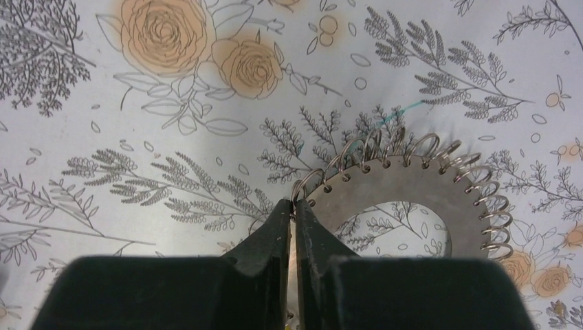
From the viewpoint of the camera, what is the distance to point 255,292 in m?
0.047

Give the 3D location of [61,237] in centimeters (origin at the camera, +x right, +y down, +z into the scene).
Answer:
(-12.1, 3.6, 15.3)

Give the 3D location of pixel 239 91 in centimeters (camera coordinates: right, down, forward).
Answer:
(-2.6, -3.7, 14.4)

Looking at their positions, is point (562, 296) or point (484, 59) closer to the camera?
point (484, 59)

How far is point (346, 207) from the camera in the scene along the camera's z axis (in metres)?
0.170

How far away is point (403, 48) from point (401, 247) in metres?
0.118

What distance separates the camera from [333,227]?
0.173 metres

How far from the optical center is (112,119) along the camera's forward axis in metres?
0.139

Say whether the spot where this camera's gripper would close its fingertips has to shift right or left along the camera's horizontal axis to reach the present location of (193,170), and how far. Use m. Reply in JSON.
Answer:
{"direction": "left", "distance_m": 0.051}

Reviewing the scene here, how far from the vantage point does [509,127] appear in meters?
0.172

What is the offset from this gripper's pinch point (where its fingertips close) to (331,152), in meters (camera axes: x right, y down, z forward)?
(0.021, -0.027, 0.011)

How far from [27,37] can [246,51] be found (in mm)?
91

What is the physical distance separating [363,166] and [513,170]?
9.9 cm

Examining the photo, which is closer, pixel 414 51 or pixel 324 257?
pixel 324 257

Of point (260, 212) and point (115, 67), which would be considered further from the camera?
point (260, 212)

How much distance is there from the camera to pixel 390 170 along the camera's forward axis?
0.545 ft

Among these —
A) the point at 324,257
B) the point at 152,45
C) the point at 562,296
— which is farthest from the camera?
the point at 562,296

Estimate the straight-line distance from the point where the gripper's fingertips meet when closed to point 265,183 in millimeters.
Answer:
21

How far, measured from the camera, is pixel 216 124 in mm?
147

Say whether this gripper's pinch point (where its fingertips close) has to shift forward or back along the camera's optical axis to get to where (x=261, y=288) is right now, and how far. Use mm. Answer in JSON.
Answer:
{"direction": "back", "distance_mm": 102}

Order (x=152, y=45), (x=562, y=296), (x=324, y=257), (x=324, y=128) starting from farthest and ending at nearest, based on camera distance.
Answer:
(x=562, y=296)
(x=324, y=128)
(x=152, y=45)
(x=324, y=257)

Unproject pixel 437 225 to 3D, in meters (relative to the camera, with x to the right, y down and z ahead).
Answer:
(0.090, 0.036, 0.186)

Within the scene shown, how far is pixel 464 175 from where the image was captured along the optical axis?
0.574ft

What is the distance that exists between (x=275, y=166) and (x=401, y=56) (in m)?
0.086

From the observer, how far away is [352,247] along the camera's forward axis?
7.14 inches

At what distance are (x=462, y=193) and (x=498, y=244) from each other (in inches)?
2.15

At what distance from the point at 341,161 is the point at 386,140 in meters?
0.027
